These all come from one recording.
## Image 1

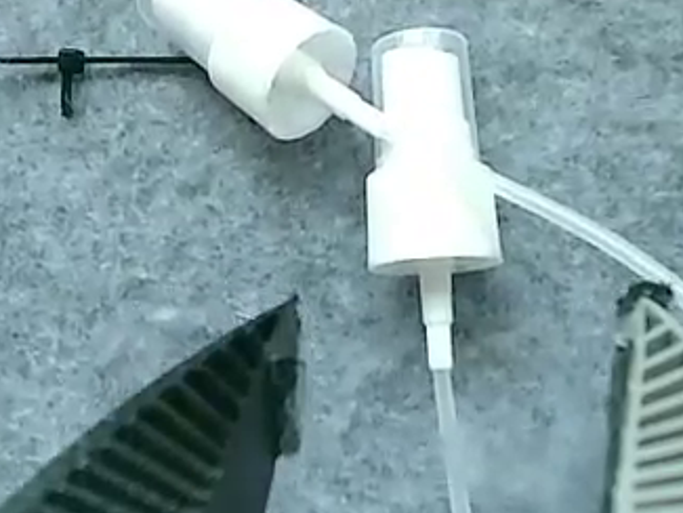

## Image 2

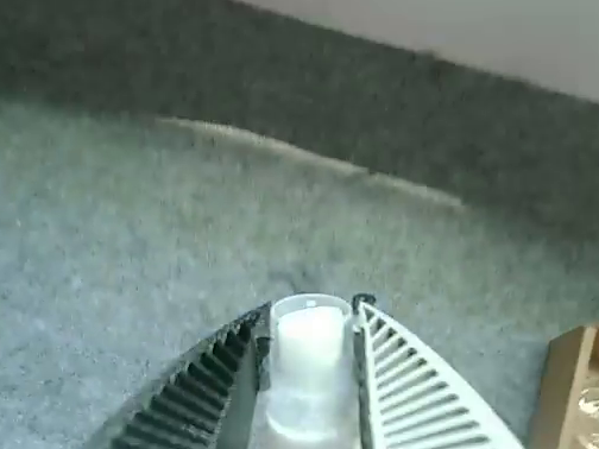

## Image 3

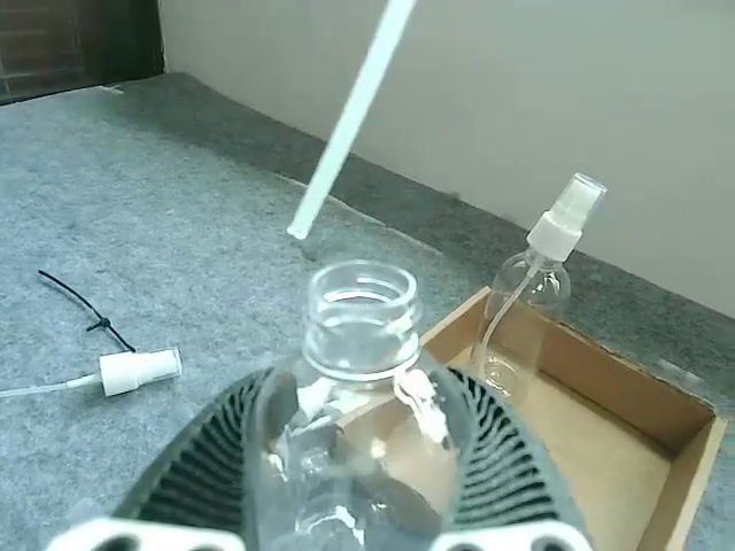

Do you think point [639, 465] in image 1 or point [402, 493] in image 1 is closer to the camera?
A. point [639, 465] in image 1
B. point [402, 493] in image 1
A. point [639, 465] in image 1
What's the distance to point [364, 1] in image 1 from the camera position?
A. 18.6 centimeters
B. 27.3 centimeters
A. 18.6 centimeters
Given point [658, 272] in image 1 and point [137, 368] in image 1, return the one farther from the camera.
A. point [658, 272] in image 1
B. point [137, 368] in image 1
B. point [137, 368] in image 1
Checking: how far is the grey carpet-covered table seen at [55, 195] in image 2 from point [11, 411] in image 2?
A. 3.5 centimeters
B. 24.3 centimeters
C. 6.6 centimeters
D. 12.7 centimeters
D. 12.7 centimeters
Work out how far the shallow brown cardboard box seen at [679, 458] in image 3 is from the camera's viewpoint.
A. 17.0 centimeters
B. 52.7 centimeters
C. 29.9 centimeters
C. 29.9 centimeters
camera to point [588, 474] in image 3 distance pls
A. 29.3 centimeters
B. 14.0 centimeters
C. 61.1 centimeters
A. 29.3 centimeters
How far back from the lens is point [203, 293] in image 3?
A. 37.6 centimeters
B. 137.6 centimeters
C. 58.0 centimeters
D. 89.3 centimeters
A. 37.6 centimeters
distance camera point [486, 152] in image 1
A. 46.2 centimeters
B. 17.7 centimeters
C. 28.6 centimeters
B. 17.7 centimeters
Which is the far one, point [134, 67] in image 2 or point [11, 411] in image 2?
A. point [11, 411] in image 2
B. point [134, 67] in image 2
B. point [134, 67] in image 2
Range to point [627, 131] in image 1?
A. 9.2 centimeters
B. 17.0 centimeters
B. 17.0 centimeters
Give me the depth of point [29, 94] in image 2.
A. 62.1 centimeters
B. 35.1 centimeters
B. 35.1 centimeters
